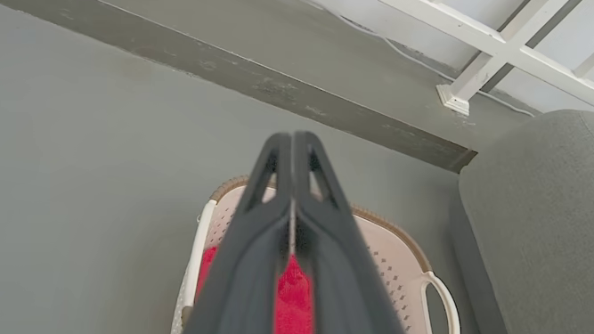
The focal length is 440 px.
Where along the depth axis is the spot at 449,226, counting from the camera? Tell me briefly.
From the viewpoint of this photo, the spot at 449,226 is 84.5 cm away.
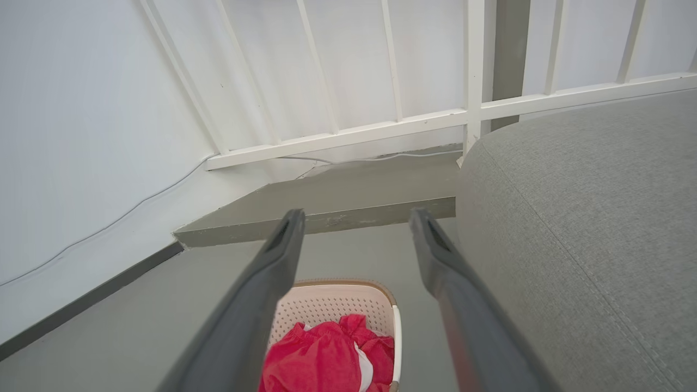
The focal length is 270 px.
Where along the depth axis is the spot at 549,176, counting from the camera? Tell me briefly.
From the viewpoint of this photo, the spot at 549,176 is 32.1 cm away.
